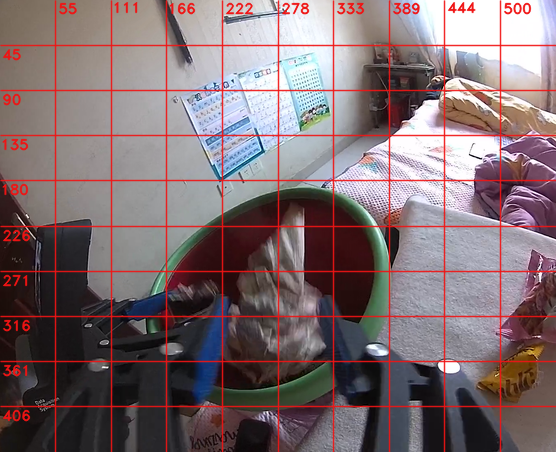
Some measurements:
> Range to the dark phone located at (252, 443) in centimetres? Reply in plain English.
Roughly 41.6 centimeters from the viewpoint.
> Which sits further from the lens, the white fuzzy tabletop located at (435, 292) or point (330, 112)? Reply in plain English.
Point (330, 112) is further.
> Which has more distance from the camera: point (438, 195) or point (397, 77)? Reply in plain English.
Point (397, 77) lies farther out.
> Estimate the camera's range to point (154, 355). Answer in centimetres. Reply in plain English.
Its depth is about 7.0 centimeters.
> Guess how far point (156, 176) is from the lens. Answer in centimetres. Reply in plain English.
About 121.1 centimeters from the camera.
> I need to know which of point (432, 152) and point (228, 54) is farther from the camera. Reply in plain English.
Point (228, 54) is the more distant one.
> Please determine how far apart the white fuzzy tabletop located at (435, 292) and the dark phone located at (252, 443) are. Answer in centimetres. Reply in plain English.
It comes to 52.8 centimeters.
